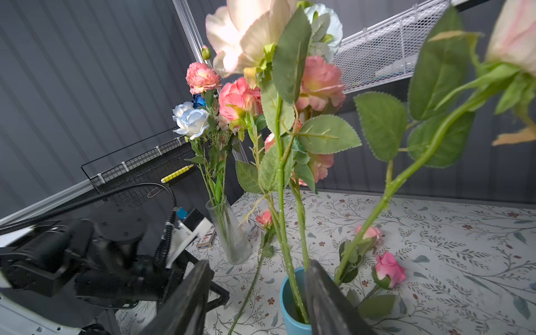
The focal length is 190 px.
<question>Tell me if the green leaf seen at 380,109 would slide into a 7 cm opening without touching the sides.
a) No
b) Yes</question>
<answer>b) Yes</answer>
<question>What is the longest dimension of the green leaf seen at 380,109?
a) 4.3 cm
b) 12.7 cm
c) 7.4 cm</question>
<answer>a) 4.3 cm</answer>
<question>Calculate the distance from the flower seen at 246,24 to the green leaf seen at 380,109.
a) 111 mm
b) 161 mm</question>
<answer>a) 111 mm</answer>
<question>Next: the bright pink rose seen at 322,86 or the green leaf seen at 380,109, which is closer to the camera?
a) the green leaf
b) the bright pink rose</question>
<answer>a) the green leaf</answer>
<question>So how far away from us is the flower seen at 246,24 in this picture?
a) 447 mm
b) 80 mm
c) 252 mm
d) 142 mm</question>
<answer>d) 142 mm</answer>
